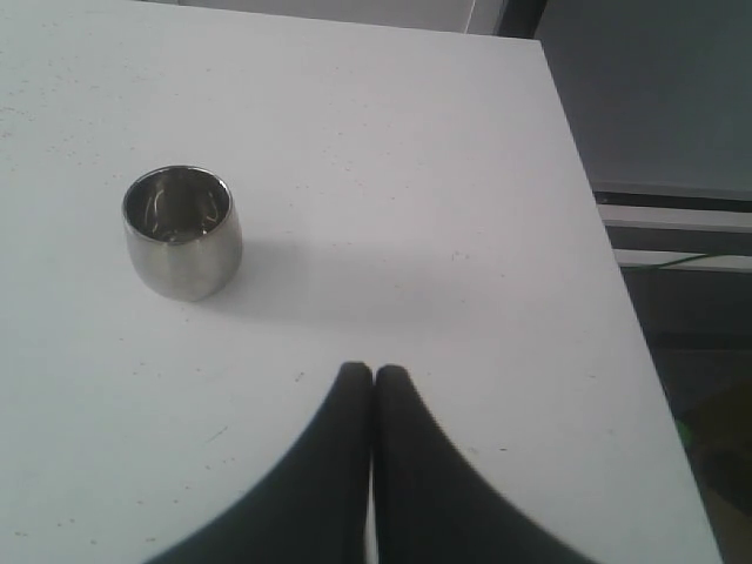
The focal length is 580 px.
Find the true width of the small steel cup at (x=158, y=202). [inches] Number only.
2.7
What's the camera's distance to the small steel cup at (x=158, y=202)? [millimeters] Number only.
396
